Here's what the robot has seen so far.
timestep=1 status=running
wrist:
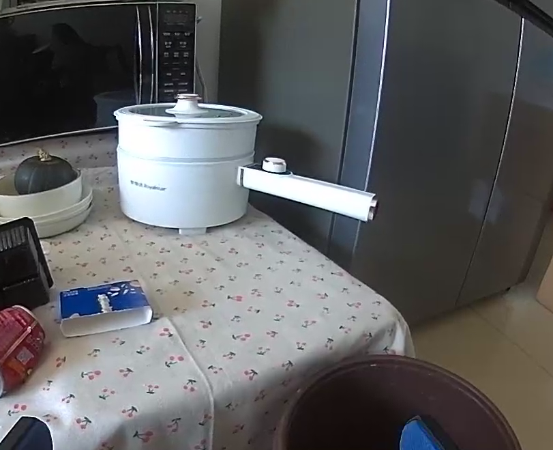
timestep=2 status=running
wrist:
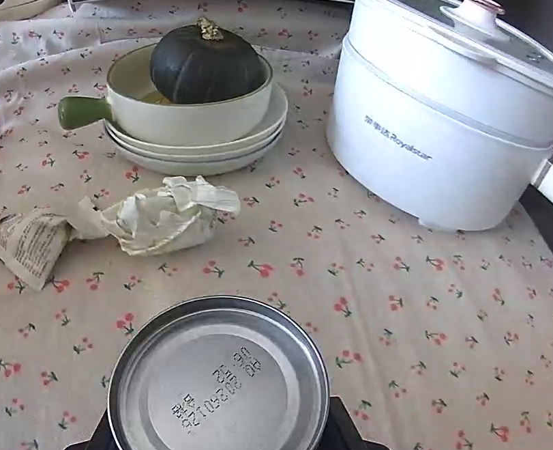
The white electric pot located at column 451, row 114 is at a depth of 293 mm.
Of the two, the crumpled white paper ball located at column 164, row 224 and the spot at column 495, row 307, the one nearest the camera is the crumpled white paper ball located at column 164, row 224.
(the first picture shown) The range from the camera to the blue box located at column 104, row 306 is 389 mm.
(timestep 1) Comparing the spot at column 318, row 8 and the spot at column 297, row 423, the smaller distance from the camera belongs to the spot at column 297, row 423.
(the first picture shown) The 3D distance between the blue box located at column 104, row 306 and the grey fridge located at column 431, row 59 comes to 611 mm.
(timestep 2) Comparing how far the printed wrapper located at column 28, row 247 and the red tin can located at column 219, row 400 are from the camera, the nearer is the red tin can.
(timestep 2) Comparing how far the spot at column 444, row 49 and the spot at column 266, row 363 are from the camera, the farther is the spot at column 444, row 49.
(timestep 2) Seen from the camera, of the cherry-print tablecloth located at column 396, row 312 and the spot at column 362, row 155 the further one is the spot at column 362, row 155.
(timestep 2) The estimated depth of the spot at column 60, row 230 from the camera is 285 mm.
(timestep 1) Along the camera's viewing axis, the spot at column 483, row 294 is 1071 mm out.
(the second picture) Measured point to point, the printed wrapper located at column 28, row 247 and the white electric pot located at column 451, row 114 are 331 mm apart.
